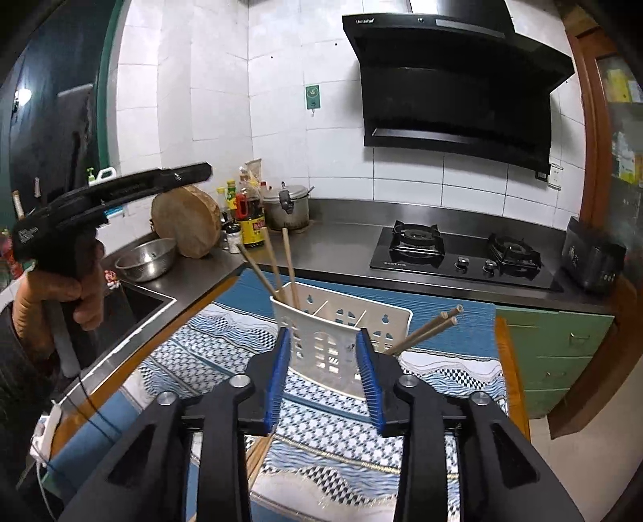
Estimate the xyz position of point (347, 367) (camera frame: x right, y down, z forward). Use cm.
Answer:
(3.7, 13.1, 32.6)

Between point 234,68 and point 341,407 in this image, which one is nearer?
point 341,407

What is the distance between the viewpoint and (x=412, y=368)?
1.271 ft

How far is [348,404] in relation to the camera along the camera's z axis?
1.105 ft

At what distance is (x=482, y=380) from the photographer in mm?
331

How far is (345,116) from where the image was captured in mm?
987

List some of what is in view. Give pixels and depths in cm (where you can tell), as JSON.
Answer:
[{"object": "white perforated plastic utensil holder", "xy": [328, 341], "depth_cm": 31.8}, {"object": "steel bowl", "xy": [147, 259]}, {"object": "blue-and-white patterned cloth", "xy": [193, 353], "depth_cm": 43.7}]

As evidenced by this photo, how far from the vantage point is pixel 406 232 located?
0.925m

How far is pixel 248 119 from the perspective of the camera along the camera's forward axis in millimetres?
1114

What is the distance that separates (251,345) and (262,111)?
119.5 cm

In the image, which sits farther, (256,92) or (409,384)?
(256,92)

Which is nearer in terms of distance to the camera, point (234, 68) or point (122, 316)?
point (122, 316)

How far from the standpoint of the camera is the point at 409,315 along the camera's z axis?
0.997ft

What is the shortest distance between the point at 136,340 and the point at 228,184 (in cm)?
75.9

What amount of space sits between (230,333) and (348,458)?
0.346m

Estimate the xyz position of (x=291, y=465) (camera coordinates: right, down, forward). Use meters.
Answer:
(-0.037, 0.254, 0.253)

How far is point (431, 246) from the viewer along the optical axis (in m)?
0.856

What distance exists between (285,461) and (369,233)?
954 millimetres
